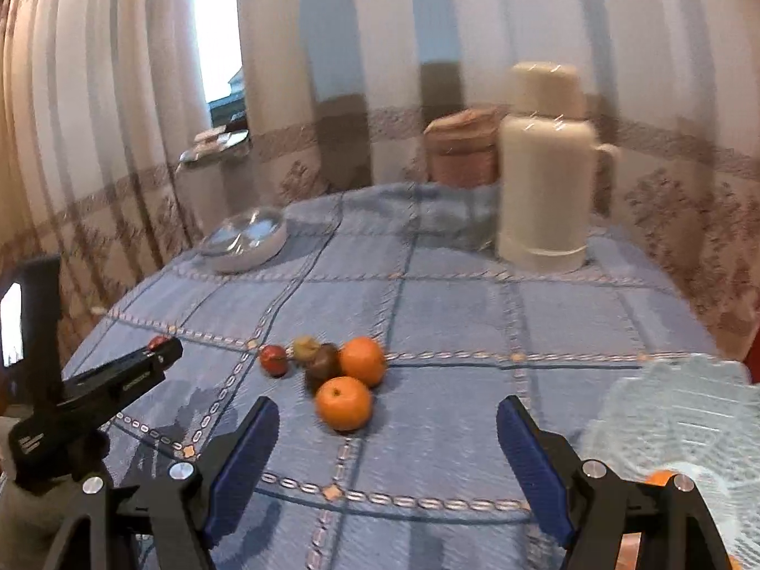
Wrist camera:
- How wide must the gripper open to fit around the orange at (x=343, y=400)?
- ~1.6 inches
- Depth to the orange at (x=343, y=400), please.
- ~8.9 inches
